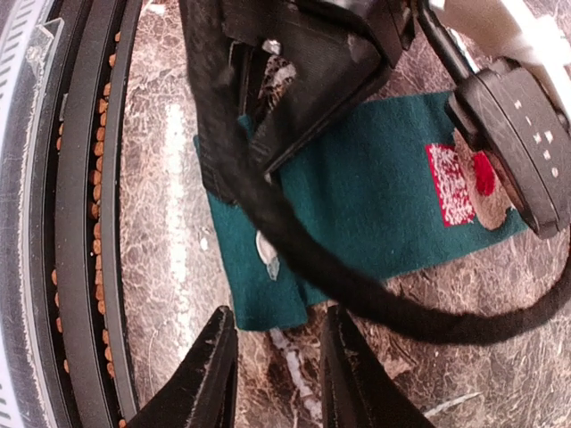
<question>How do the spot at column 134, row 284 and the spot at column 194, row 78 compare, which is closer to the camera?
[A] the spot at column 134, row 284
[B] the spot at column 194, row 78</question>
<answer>[B] the spot at column 194, row 78</answer>
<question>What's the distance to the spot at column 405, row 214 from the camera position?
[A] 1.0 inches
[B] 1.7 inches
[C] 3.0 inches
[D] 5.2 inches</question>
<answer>[D] 5.2 inches</answer>
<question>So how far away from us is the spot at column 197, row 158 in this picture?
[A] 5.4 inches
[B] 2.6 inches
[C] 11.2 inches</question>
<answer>[A] 5.4 inches</answer>
